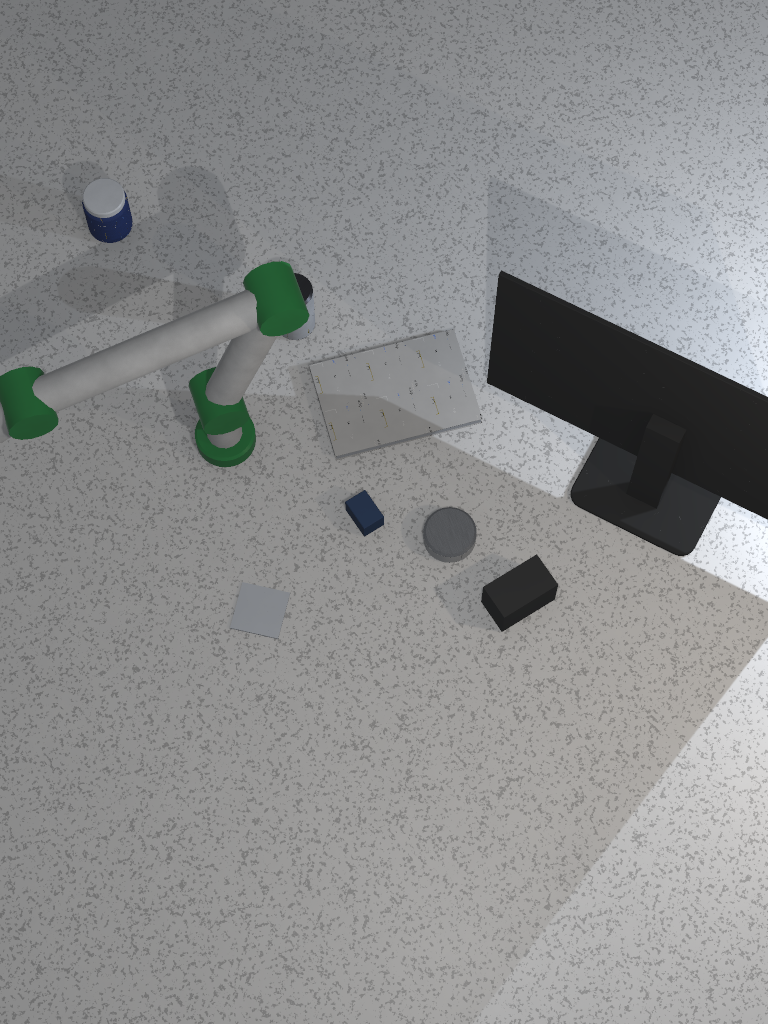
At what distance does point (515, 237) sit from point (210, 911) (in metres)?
1.244

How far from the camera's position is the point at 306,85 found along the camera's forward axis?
11.717 feet

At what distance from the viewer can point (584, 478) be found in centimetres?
329.1

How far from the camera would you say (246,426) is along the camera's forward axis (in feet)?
10.820

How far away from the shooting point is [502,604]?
3147 mm

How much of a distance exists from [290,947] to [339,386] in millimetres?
915

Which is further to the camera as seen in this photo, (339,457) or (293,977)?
(339,457)

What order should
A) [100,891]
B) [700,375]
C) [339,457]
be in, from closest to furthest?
[700,375]
[100,891]
[339,457]

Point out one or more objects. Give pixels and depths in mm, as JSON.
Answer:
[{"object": "jar", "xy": [107, 210], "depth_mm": 3368}, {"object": "monitor", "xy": [633, 416], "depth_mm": 3084}]

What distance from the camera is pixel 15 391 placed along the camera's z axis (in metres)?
2.951

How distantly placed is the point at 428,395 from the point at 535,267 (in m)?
0.307

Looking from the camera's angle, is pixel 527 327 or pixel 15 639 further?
pixel 15 639

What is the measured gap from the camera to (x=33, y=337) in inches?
133.66

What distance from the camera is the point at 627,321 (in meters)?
3.404

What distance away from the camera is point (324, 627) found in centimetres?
321.1

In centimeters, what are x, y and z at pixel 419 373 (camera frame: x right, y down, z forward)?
(5.9, -22.9, 335.2)

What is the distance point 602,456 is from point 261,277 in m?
0.708

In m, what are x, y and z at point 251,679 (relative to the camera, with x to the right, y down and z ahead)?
(-0.208, 0.262, 3.180)
